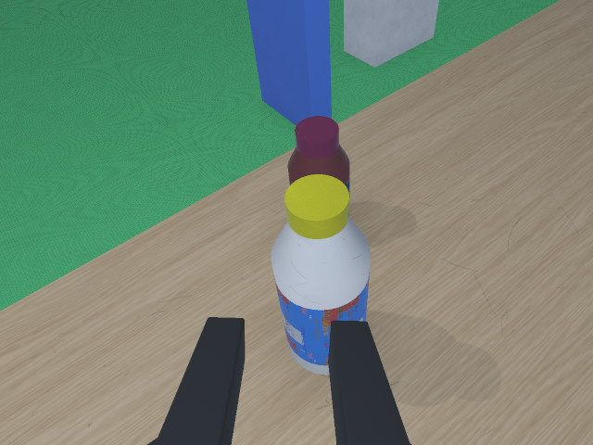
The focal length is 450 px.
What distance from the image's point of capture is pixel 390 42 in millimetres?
1979

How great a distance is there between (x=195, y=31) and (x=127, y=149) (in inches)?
38.14

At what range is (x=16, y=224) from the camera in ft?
5.067

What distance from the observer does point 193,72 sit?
2113 millimetres

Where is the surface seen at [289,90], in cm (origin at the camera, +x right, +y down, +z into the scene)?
(-2.6, -49.3, 167.9)

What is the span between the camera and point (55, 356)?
322 mm

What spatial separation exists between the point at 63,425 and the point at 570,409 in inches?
12.47

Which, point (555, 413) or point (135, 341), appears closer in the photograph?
point (555, 413)

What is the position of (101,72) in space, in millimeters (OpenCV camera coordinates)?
(-945, -725, 2180)

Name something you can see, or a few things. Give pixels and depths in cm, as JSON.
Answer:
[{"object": "bottle", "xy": [319, 268], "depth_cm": 21.8}]

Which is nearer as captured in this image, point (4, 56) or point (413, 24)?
point (413, 24)

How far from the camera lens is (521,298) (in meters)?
0.323

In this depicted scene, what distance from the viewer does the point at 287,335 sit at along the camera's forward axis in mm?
286

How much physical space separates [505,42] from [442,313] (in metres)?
0.400

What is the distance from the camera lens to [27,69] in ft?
7.422

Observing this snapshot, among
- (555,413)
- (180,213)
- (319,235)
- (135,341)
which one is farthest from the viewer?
(180,213)

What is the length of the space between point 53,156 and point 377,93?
1336 mm

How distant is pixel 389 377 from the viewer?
0.962 feet
